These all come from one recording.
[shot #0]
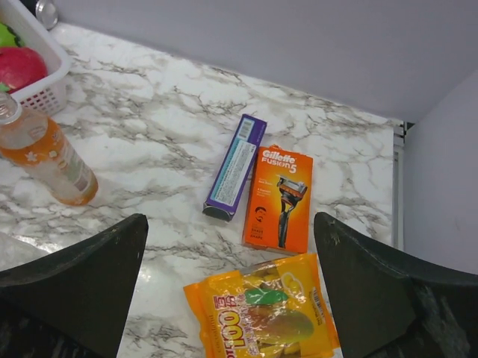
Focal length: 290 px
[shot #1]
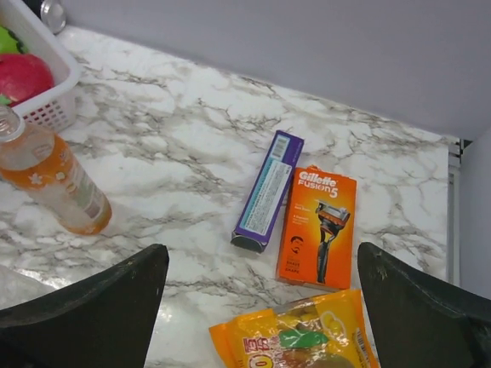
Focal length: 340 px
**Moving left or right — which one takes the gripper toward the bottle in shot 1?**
Left.

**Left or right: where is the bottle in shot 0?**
Left.

